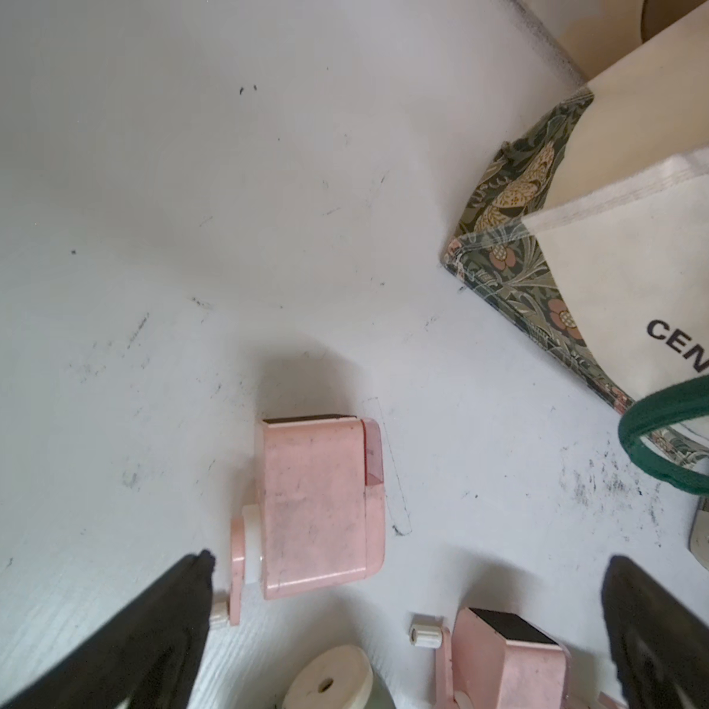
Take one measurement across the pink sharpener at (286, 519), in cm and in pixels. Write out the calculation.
Actual size ≈ 7.5 cm
Opposite edges: (233, 519), (384, 519)
Size in pixels = 384 - 233 = 151 px
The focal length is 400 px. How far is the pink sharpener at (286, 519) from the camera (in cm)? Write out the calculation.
Distance from the camera = focal length * actual size / size in pixels = 400 * 7.5 / 151 = 19.9 cm
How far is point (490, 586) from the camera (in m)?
0.292
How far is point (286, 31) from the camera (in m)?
0.269
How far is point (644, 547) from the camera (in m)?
0.372
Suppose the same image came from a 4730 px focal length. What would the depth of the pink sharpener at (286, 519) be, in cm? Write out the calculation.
Distance from the camera = focal length * actual size / size in pixels = 4730 * 7.5 / 151 = 234.9 cm
